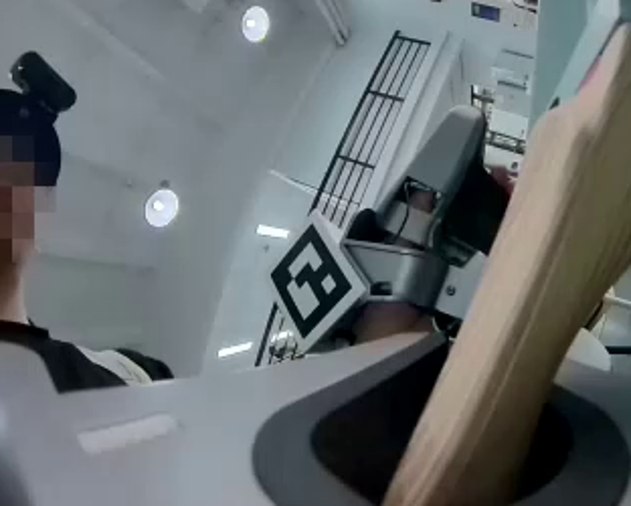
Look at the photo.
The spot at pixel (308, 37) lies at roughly 5.22 m from the camera.
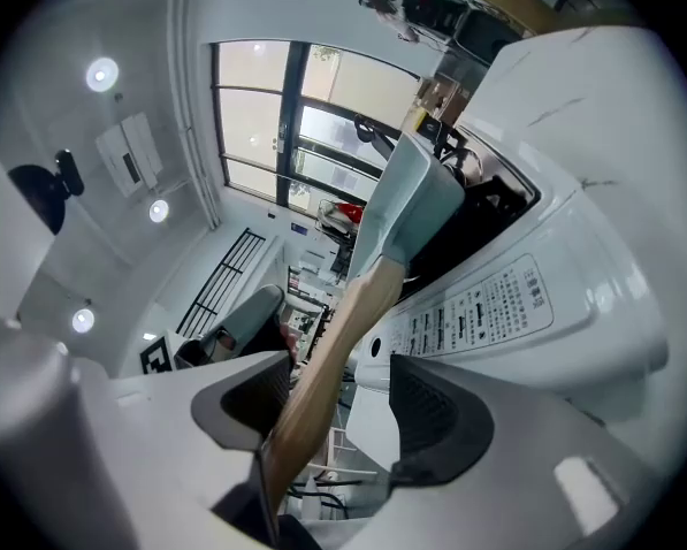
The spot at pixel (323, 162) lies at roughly 2.90 m from the camera.
